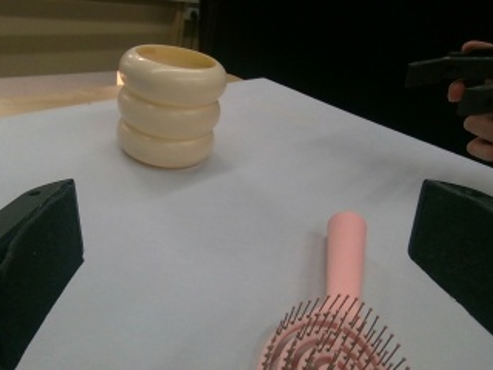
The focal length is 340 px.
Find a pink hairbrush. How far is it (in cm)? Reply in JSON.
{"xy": [341, 309], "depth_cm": 19.7}
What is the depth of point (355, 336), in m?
0.18
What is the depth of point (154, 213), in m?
0.28
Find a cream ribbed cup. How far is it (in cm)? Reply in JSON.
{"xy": [171, 105], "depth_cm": 29.7}
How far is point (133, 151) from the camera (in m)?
0.33
